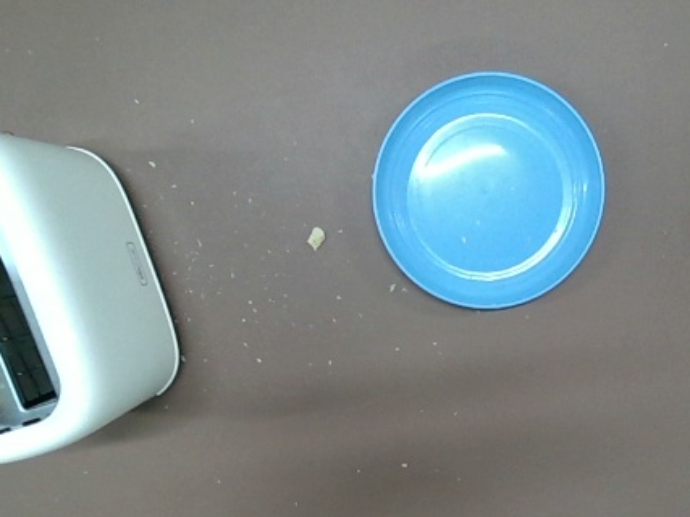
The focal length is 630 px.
From the camera's view, does the blue plate seen at 490,193 sit to the right or to the left of the toaster? Right.
Quick check: is the blue plate seen at 490,193 less than 0.4 metres wide? Yes.
